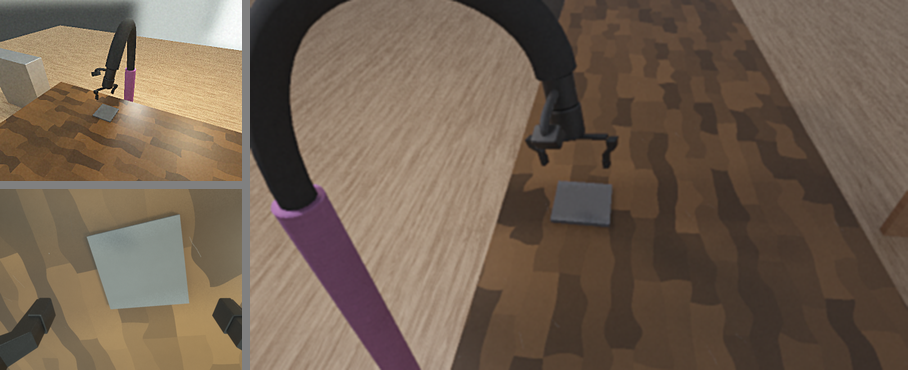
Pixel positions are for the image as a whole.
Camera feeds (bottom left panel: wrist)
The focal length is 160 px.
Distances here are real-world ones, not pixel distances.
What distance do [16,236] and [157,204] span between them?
0.195 m

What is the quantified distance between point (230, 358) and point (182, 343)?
0.231 ft

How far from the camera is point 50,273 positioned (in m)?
0.245

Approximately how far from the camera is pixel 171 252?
0.183 meters

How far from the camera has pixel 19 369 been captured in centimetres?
39.5

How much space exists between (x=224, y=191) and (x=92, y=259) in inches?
6.32

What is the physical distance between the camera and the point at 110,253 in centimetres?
20.0

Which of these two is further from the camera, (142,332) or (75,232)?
(142,332)

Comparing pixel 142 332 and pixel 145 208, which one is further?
pixel 142 332

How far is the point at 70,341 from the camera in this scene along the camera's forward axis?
0.303 m

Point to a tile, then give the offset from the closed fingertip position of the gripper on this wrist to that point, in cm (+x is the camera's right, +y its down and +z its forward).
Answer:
[142, 264], offset (1.7, -3.7, 8.7)

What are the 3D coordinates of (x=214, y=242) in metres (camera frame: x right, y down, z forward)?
(0.100, -0.040, 0.176)

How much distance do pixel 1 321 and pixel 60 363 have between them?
0.478 feet

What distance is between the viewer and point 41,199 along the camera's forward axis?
199 mm

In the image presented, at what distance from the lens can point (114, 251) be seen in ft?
0.647

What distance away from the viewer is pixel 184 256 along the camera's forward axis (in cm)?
18.9

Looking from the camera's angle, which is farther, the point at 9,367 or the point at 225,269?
the point at 9,367

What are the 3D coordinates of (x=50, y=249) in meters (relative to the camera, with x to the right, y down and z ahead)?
(-0.098, -0.042, 0.226)
